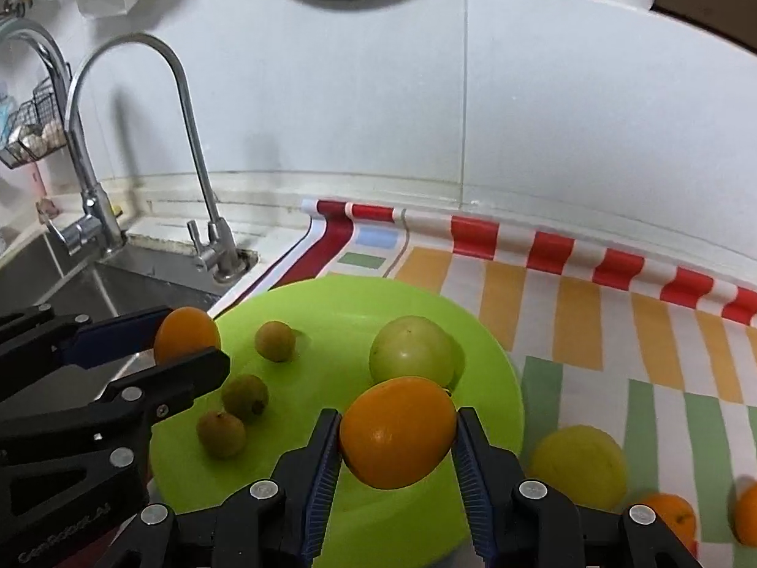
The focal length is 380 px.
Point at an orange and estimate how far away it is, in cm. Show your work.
Position in the image: (399, 427)
Endpoints: (348, 465), (450, 397)
Apparent span = √((450 − 348)² + (465 − 397)²) = 123 px
Actual span ≈ 3.5 cm
Distance from the camera = focal length × actual span / apparent span = 380 × 3.5 / 123 = 10.8 cm
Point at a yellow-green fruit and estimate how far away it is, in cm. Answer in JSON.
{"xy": [577, 460], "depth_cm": 14.4}
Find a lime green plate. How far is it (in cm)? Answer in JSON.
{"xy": [383, 535], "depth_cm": 15.2}
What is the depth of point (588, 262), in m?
0.298
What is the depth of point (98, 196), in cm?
39.3
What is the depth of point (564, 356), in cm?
24.7
